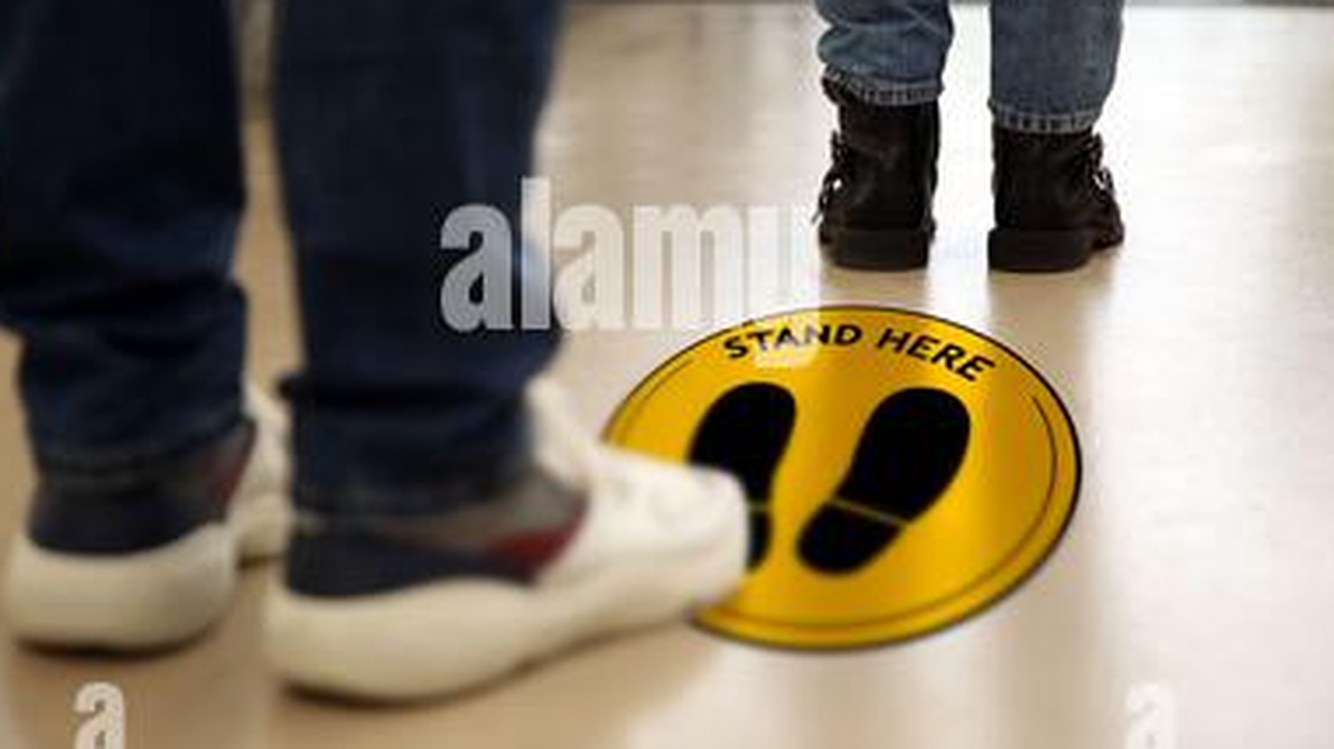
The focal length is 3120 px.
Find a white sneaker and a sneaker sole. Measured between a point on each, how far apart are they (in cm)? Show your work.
White sneaker: pixel (491, 607), depth ≈ 157.2 cm
Sneaker sole: pixel (481, 624), depth ≈ 156.9 cm
Difference across the image ≈ 1.0 cm
Depth difference = 157.2 − 156.9 = 0.3 cm
Total distance = √(difference across the image² + depth difference²) = √(1.0² + 0.3²) = 1.0 cm
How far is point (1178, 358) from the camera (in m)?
2.151
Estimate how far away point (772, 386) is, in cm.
202.9
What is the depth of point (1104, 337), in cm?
219.9
